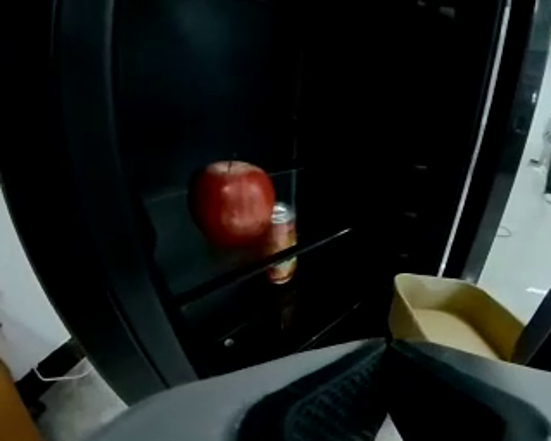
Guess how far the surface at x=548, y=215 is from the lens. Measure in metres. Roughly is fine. 1.49
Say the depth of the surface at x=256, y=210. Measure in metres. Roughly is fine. 0.24
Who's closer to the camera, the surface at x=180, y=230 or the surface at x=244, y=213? surface at x=244, y=213
